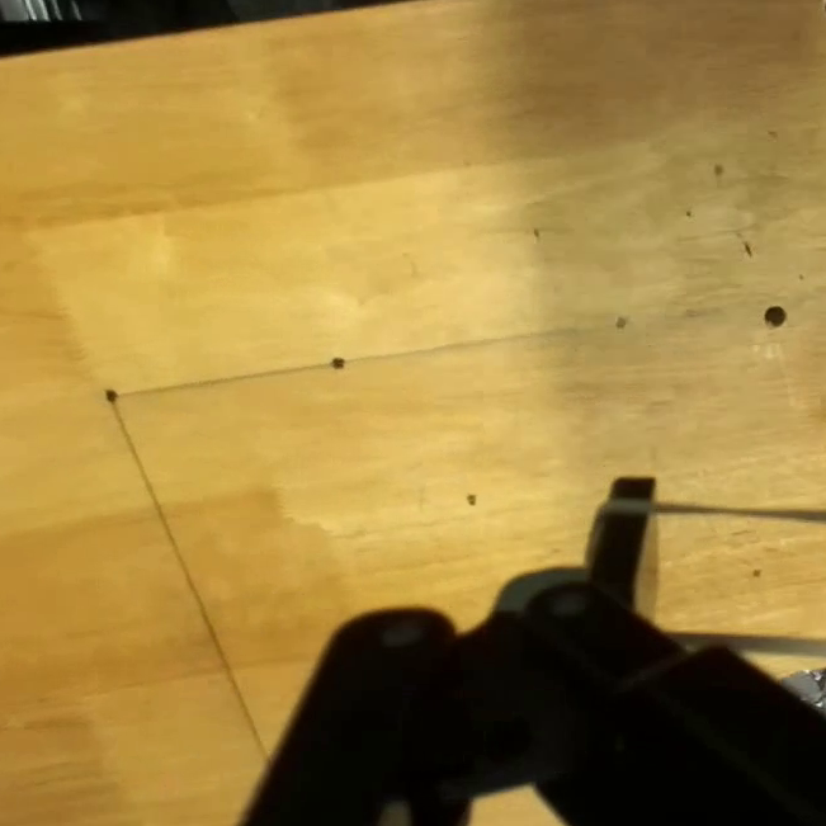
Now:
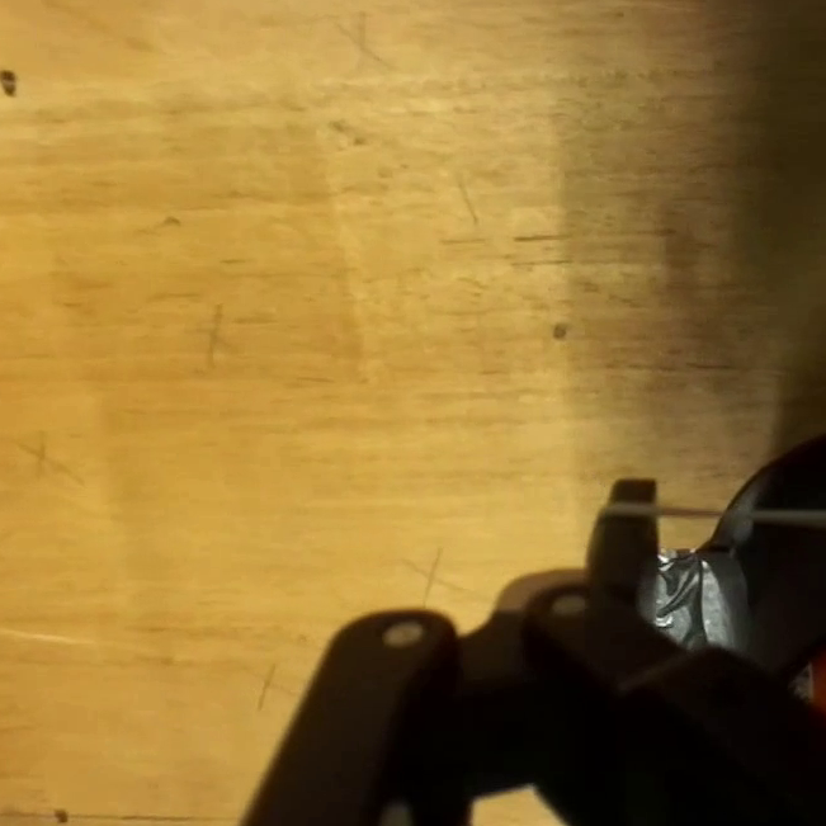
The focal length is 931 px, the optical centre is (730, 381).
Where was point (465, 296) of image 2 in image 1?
[707, 563]
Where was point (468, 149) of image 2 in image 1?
[708, 497]
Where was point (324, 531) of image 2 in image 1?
hidden
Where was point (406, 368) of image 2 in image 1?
[677, 601]
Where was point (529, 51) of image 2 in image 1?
[736, 452]
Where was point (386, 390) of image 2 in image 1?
[666, 613]
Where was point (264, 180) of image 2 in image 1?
hidden
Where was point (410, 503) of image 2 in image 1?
hidden
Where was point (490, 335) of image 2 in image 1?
[720, 579]
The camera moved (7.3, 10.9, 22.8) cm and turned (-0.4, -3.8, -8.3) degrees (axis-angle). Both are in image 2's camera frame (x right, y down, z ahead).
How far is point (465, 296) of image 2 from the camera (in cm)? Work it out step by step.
In image 1: (707, 563)
Lens distortion: small
With the camera's turn undone = (707, 563) rotated by (0.4, 3.8, 8.3) degrees = (743, 555)
Disparity in x = 743 - 465 = 278 px
Pixels from centre = 743 - 730 = 13 px
Depth = (focal length × move right - pixels from centre × move ahead) / disparity = (931 × 7.3 - 13 × 22.8) / 278 = (6796.3 - 296.4) / 278 = 6499.9 / 278 = 23.4 cm
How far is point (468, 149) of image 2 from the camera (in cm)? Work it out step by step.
In image 1: (708, 497)
Lens distortion: small
With the camera's turn undone = (708, 497) rotated by (0.4, 3.8, 8.3) degrees = (754, 491)
Disparity in y = 491 - 149 = 342 px
Pixels from centre = 491 - 381 = 110 px
Depth = (focal length × move down - pixels from centre × move ahead) / disparity = (931 × 10.9 - 110 × 22.8) / 342 = (10147.9 - 2508) / 342 = 7639.9 / 342 = 22.3 cm
